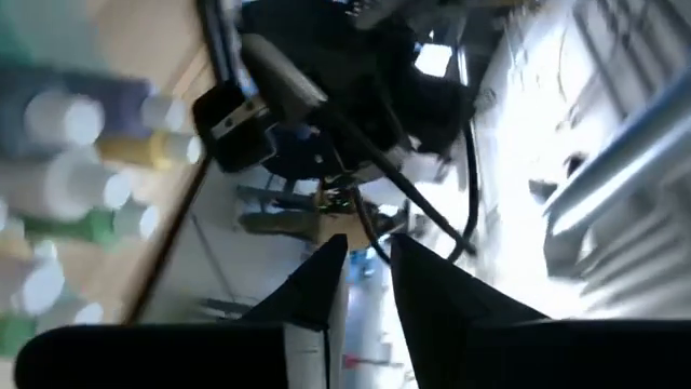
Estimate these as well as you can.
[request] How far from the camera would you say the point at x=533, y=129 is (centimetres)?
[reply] 354.1 centimetres
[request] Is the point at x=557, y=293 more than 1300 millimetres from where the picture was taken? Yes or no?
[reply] yes
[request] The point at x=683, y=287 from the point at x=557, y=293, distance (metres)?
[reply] 0.912 metres
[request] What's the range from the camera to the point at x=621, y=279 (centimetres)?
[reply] 228.9 centimetres
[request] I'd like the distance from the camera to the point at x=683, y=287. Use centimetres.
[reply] 192.0 centimetres
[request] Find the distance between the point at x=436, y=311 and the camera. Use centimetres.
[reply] 7.2 centimetres
